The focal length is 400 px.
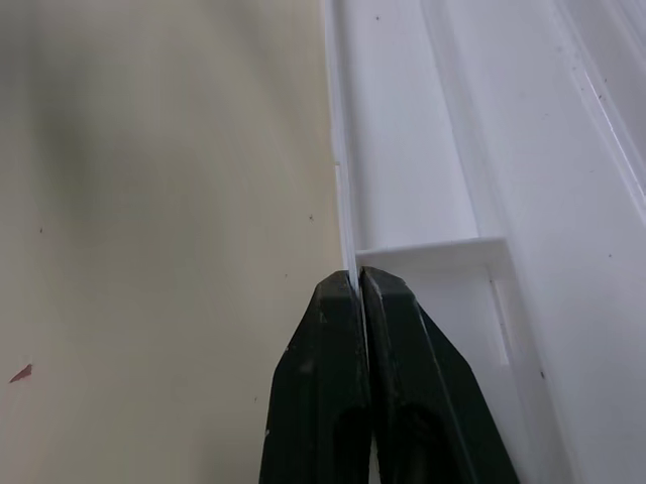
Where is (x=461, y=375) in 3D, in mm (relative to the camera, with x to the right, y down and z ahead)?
(23, 22, 64)

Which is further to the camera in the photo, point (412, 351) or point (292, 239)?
point (292, 239)

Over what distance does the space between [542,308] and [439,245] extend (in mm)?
29

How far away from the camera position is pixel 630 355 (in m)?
0.091

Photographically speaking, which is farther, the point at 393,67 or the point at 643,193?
the point at 393,67

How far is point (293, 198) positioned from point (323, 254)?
0.021 m

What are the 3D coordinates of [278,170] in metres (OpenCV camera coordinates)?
(-0.013, -0.023, 0.128)

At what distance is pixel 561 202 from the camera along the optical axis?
10.9 centimetres

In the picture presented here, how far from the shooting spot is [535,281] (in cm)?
10.2

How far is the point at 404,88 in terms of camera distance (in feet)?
0.431

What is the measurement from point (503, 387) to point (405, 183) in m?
0.061

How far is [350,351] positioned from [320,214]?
0.060 meters

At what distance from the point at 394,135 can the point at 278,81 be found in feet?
0.163

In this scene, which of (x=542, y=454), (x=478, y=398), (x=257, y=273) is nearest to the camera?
(x=478, y=398)

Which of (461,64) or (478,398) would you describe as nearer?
(478,398)

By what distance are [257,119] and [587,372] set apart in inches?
4.71

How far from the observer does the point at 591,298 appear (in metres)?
0.098

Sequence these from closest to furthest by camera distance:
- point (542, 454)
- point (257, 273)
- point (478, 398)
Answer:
point (478, 398) < point (542, 454) < point (257, 273)

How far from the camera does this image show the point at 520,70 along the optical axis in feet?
0.414

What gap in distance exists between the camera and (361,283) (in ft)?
0.285

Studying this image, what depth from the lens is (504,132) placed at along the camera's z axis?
120 mm

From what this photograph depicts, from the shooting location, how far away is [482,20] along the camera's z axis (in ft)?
0.450

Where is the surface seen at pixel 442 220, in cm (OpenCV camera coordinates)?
(3.6, -0.6, 11.3)
